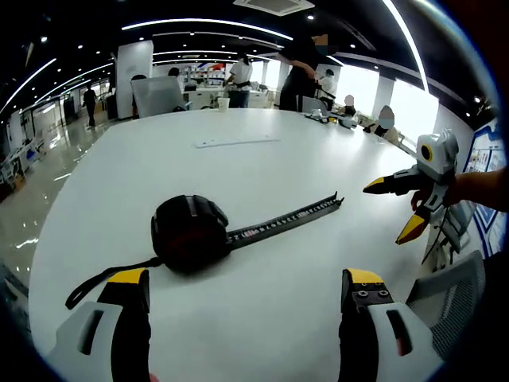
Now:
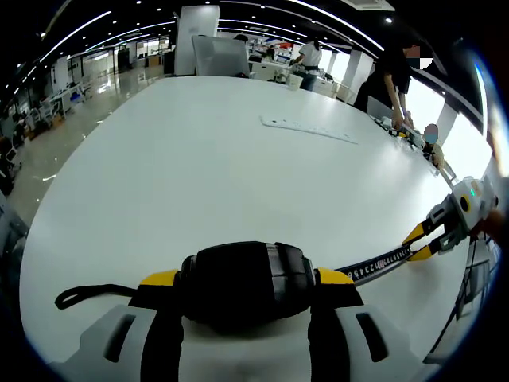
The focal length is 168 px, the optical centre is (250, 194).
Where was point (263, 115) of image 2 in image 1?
[196, 140]
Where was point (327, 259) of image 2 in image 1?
[251, 219]
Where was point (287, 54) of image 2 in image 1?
[221, 75]
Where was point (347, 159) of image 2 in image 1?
[268, 153]
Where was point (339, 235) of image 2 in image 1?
[259, 204]
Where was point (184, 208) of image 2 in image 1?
[147, 212]
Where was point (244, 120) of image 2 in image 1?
[181, 148]
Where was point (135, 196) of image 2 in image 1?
[114, 213]
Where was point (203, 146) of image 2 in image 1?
[153, 172]
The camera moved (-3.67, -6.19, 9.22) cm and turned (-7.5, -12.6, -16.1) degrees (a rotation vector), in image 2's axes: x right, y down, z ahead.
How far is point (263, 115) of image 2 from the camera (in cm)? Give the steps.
In image 1: (196, 140)
Lens distortion: too large to triangulate
Estimated depth ≈ 39.9 cm
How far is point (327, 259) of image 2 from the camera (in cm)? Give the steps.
In image 1: (251, 219)
Lens distortion: too large to triangulate
Estimated depth ≈ 16.9 cm
